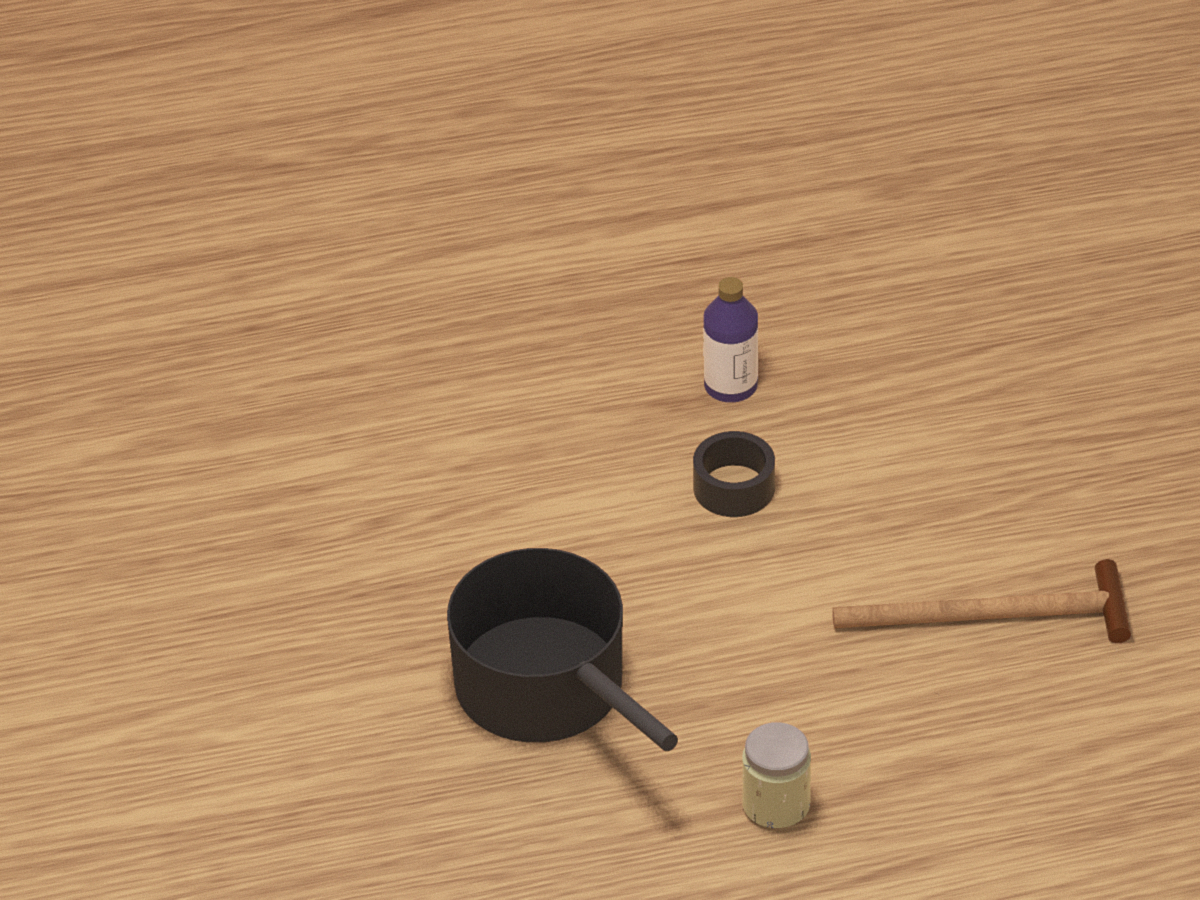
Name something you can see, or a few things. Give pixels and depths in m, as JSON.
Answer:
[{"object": "pot", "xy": [541, 648], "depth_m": 4.904}]

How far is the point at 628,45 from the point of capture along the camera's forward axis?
5683mm

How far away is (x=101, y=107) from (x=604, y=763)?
1339 mm

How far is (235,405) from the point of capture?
5208mm

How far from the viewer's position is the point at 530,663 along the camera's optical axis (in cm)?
488.8

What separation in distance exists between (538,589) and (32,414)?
2.374 feet

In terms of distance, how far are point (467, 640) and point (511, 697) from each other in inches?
6.40

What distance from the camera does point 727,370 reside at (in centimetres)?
515.4

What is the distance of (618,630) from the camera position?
4771mm

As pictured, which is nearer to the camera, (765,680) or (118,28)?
(765,680)

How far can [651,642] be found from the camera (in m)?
4.91

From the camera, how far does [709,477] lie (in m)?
5.03

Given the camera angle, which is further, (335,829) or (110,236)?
(110,236)

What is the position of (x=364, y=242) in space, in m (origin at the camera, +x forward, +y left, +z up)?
(5.415, 0.301, 0.266)

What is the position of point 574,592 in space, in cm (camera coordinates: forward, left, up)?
(489.7, 3.0, -16.5)

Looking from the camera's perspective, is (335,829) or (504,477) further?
(504,477)

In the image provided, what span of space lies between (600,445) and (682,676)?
1.283 ft

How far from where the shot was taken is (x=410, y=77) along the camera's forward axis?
5646 mm
